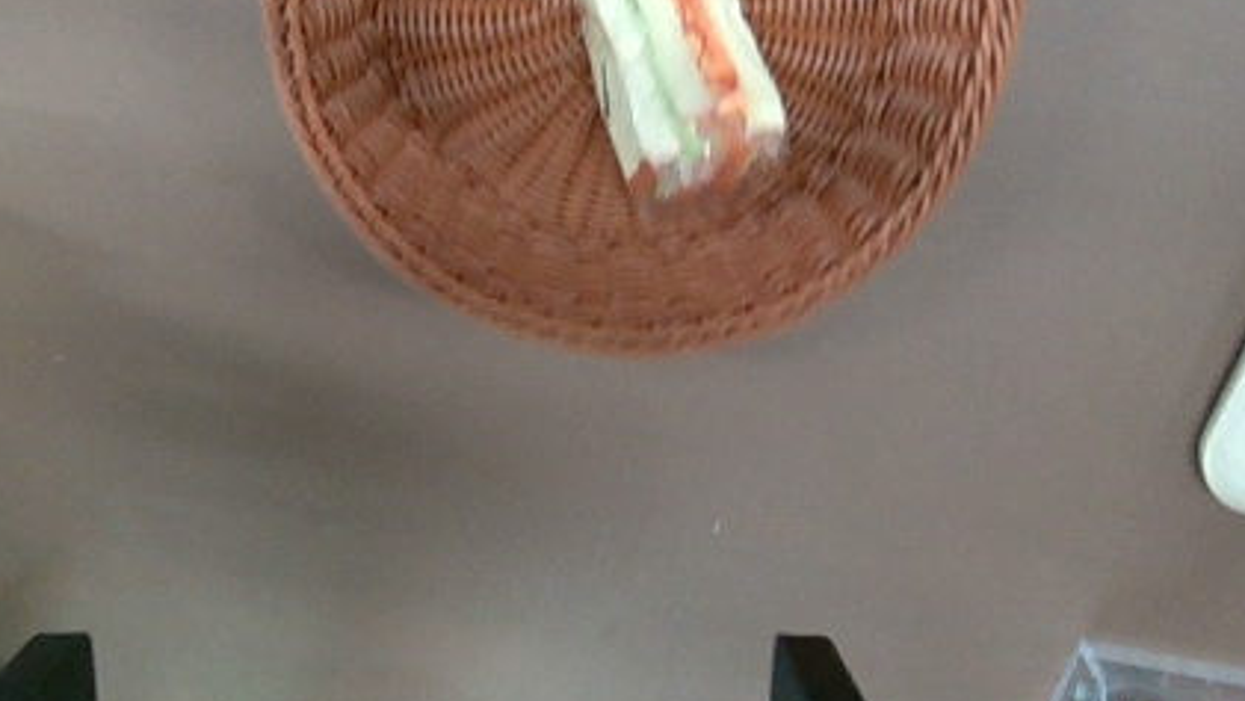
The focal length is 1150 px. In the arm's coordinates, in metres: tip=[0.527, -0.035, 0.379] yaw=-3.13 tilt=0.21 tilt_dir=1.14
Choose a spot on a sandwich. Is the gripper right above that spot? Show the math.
Sandwich: pixel (681, 78)
Spot straight below the gripper: (571, 112)
Error right in the image ≈ 0.042 m
Error up in the image ≈ 0.035 m
Image right, in the arm's axes = (cos(yaw), sin(yaw)) = (cos(-3.13), sin(-3.13)) = (-1.000, -0.012)
Image up, in the arm's axes = (-sin(yaw), cos(yaw)) = (0.012, -1.000)
Move = error right · image right + error up · image up = 0.042 · (-1.000, -0.012) + 0.035 · (0.012, -1.000) = (-0.042, -0.036) m
Target = tip + move = (0.527, -0.035) + (-0.042, -0.036) = (0.485, -0.071) m
Length of the move = √((-0.042)² + (-0.036)²) = 0.055 m
Lined up (within 0.02 m)? 0.055 ≥ 0.02, so no
